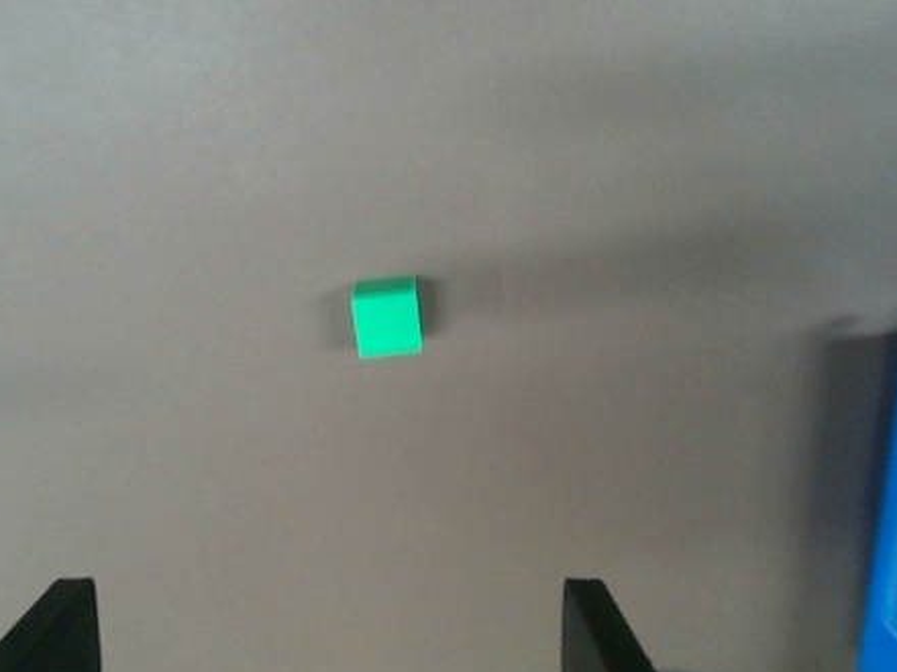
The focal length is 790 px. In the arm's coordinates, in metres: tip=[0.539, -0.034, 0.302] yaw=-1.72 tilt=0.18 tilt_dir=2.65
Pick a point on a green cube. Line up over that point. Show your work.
Green cube: pixel (386, 304)
Going straight down, the gripper lands at: (390, 326)
Error right in the image ≈ -0.002 m
Error up in the image ≈ 0.013 m
Image right, in the arm's axes = (cos(yaw), sin(yaw)) = (cos(-1.72), sin(-1.72)) = (-0.149, -0.989)
Image up, in the arm's axes = (-sin(yaw), cos(yaw)) = (0.989, -0.149)
Move = error right × image right + error up × image up = -0.002 × (-0.149, -0.989) + 0.013 × (0.989, -0.149) = (0.013, 0.000) m
Goal = tip + move = (0.539, -0.034) + (0.013, 0.000) = (0.552, -0.034) m
Distance to move = √(0.013² + 0.000²) = 0.013 m
Lined up before the move (within 0.02 m)? 0.013 < 0.02, so yes
